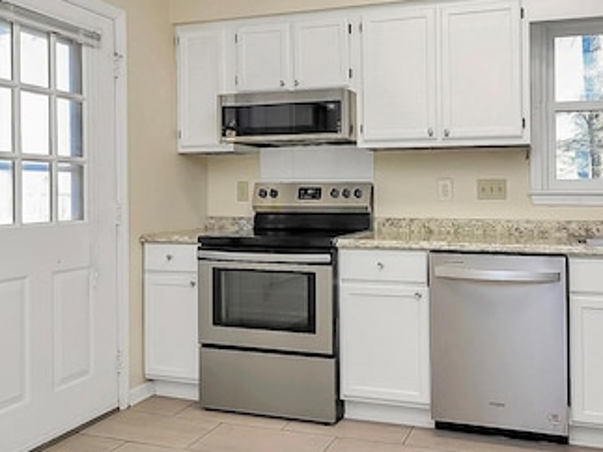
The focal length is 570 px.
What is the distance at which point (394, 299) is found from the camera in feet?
8.89

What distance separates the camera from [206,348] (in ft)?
10.2

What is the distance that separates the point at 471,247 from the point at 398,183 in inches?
32.9

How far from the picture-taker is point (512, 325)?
2429 mm

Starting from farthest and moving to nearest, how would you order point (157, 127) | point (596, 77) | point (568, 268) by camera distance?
1. point (157, 127)
2. point (596, 77)
3. point (568, 268)

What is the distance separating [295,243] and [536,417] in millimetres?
1356

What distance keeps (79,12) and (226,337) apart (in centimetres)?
173

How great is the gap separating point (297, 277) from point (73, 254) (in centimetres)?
104

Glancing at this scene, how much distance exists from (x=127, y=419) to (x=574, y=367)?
7.06 ft

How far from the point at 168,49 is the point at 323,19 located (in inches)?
38.3

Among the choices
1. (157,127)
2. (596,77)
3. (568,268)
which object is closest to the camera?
(568,268)

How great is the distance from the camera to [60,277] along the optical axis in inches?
110

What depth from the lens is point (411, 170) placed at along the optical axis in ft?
10.5

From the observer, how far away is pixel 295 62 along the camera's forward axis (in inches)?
124

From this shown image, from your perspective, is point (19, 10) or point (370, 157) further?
point (370, 157)

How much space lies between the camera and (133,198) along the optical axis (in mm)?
3196

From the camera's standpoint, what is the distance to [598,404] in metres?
2.33

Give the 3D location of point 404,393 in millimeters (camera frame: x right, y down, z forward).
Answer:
(497, 785, 2707)

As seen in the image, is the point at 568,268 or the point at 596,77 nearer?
the point at 568,268

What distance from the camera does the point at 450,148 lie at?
2.95 m

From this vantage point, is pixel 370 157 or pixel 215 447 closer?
pixel 215 447

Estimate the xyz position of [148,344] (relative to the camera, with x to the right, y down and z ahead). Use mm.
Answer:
(-806, 637, 3320)

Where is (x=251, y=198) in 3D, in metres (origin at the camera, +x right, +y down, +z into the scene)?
(-0.29, -0.18, 3.65)
